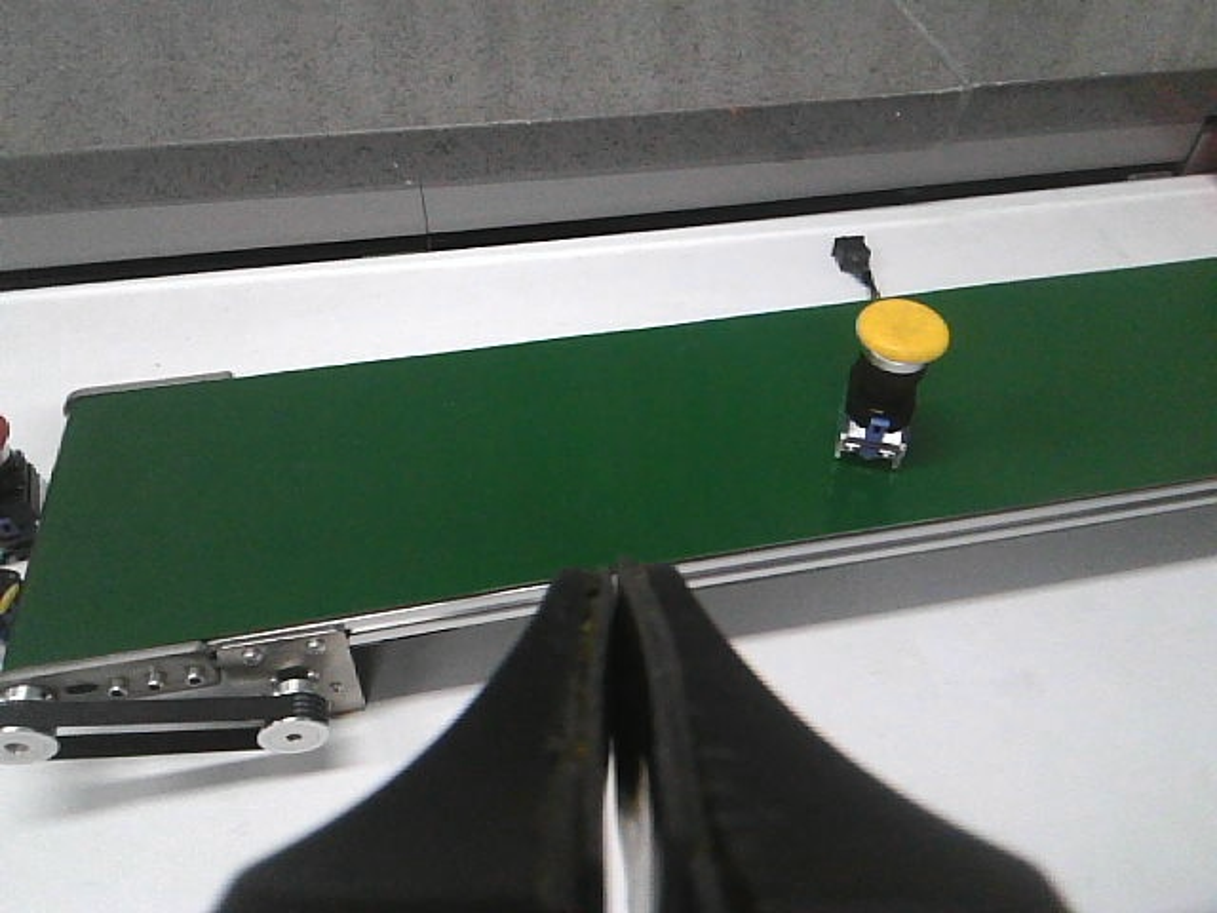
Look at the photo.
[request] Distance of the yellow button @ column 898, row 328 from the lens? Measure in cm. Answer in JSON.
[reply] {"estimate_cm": 38.5}
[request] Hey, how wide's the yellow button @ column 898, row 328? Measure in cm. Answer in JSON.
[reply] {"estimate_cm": 3.5}
